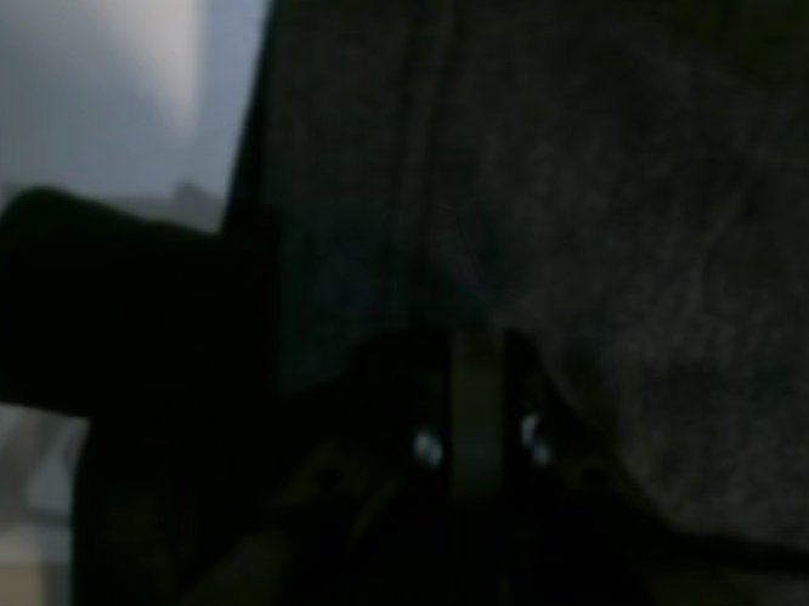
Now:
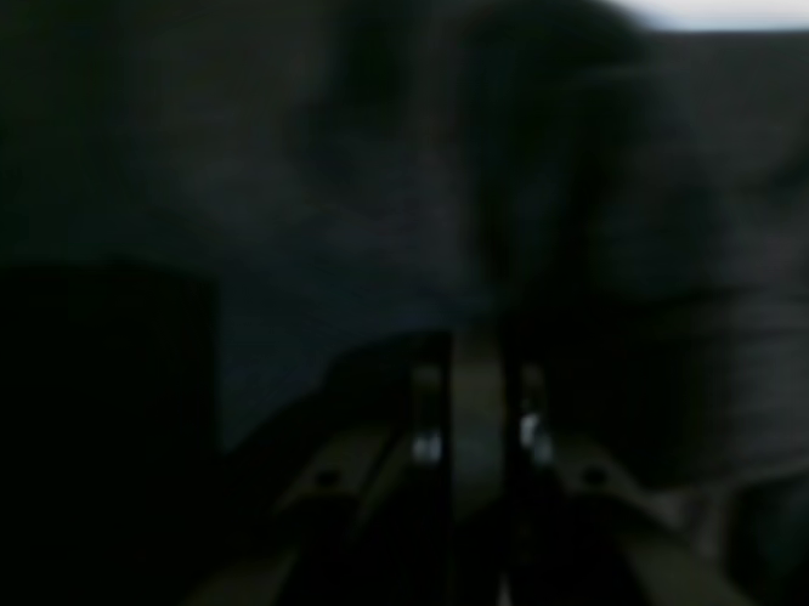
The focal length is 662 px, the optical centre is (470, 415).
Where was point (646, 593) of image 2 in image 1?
on the gripper
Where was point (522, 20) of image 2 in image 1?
out of view
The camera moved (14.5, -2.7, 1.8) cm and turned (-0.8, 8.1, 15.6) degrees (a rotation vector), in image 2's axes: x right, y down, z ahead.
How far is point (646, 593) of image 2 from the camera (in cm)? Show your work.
Match in image 1: it moves with the camera, so can't triangulate
Depth by eye ≈ 6.8 cm
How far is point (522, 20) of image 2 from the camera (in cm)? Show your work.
Match in image 1: out of view, so can't triangulate
Depth by eye ≈ 10.9 cm
